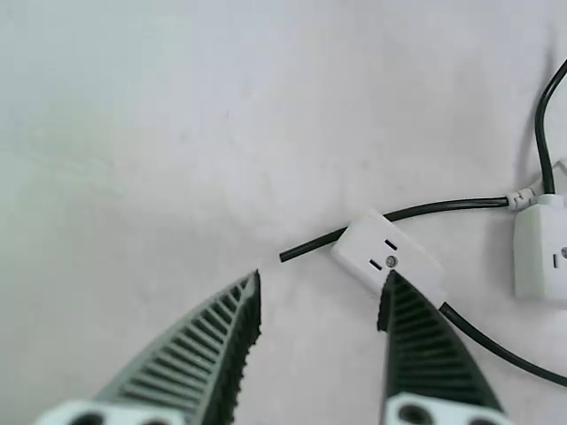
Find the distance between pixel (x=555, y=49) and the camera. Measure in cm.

21.2 cm, roughly.

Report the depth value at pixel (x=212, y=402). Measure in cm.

7.9 cm.

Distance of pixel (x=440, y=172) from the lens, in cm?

About 20.0 cm.

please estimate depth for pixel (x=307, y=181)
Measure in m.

About 0.199 m from the camera.

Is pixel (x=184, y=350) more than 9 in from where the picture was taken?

No

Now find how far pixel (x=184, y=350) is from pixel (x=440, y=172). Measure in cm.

Around 15.7 cm, point to point.

